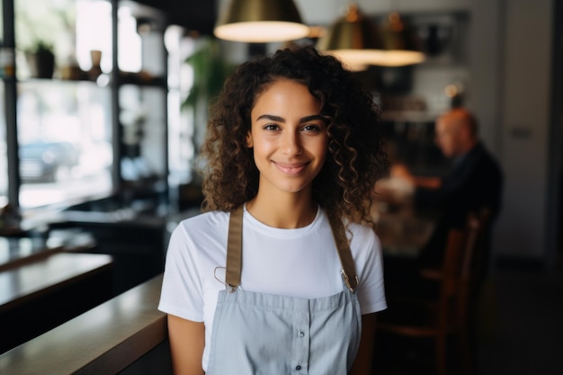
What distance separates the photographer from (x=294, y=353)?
5.00ft

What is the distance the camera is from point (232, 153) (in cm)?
179

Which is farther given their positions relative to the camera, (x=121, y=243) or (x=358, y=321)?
(x=121, y=243)

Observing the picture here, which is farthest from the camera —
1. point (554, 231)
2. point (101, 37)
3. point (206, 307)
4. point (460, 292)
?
point (554, 231)

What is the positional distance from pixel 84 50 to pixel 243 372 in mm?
4003

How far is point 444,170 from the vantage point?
7137 millimetres

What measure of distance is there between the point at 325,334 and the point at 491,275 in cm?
535

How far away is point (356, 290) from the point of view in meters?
1.65

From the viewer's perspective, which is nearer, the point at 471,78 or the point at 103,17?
the point at 103,17

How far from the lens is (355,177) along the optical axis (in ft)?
5.85

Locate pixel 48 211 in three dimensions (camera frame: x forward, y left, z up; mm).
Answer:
(4000, 1504, -156)

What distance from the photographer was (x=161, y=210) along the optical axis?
18.9 feet

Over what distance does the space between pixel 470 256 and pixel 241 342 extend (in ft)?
6.76

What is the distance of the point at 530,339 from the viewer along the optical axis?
4.60m

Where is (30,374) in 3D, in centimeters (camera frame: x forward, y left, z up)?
(120, 49, -36)

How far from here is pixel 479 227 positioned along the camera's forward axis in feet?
10.8

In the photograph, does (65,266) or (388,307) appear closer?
(65,266)

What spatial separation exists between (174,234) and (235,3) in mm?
1561

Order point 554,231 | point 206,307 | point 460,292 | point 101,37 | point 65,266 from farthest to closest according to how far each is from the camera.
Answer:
point 554,231 → point 101,37 → point 460,292 → point 65,266 → point 206,307

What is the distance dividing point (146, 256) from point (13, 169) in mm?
1081

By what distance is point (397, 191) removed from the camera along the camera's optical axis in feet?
15.9

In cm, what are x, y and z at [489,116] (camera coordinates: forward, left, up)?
(663, -222, 76)

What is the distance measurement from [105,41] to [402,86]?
3.55 metres
